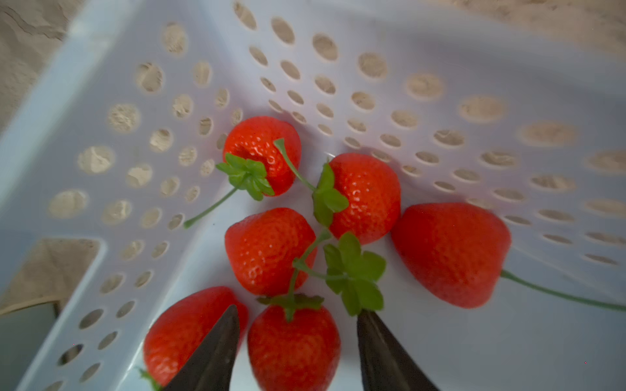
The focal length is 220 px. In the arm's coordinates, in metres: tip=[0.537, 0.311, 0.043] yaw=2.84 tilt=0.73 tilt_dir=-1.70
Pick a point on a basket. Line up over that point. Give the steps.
Basket: pixel (101, 111)
Where the gripper would land: (301, 317)
Error right in the picture ~ -0.051 m
Error up in the picture ~ 0.062 m
Picture right, in the arm's axes = (cos(yaw), sin(yaw)) = (cos(2.84), sin(2.84)) = (-0.955, 0.297)
Picture up, in the arm's axes = (-sin(yaw), cos(yaw)) = (-0.297, -0.955)
Move = error right * picture right + error up * picture up = -0.051 * (-0.955, 0.297) + 0.062 * (-0.297, -0.955) = (0.030, -0.074) m
Goal = tip + move = (0.537, 0.311) + (0.030, -0.074) = (0.567, 0.237) m
Length of the move = sqrt(0.030**2 + (-0.074)**2) = 0.080 m
Lined up before moving (within 0.02 m)? 0.080 >= 0.02, so no
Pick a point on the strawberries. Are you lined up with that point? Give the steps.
Strawberries: pixel (270, 250)
Where the gripper would land: (301, 317)
Error right in the picture ~ -0.010 m
Error up in the picture ~ 0.026 m
Picture right, in the arm's axes = (cos(yaw), sin(yaw)) = (cos(2.84), sin(2.84)) = (-0.955, 0.297)
Picture up, in the arm's axes = (-sin(yaw), cos(yaw)) = (-0.297, -0.955)
Move = error right * picture right + error up * picture up = -0.010 * (-0.955, 0.297) + 0.026 * (-0.297, -0.955) = (0.002, -0.028) m
Goal = tip + move = (0.537, 0.311) + (0.002, -0.028) = (0.539, 0.283) m
Length of the move = sqrt(0.002**2 + (-0.028)**2) = 0.028 m
Lined up (within 0.02 m)? 0.028 >= 0.02, so no
